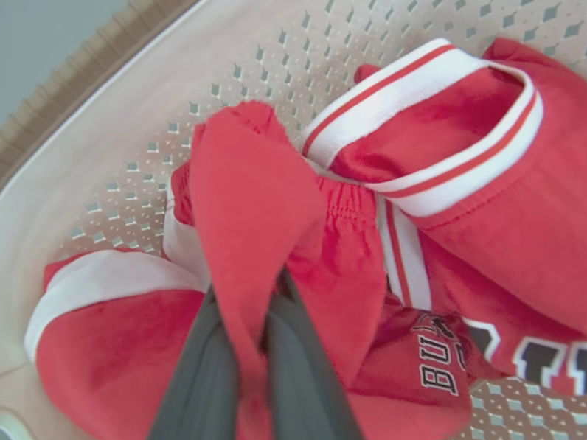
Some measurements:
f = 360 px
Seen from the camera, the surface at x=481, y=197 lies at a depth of 14 centimetres.
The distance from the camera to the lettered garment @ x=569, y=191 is 13 centimetres.
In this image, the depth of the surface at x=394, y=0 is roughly 17 centimetres.
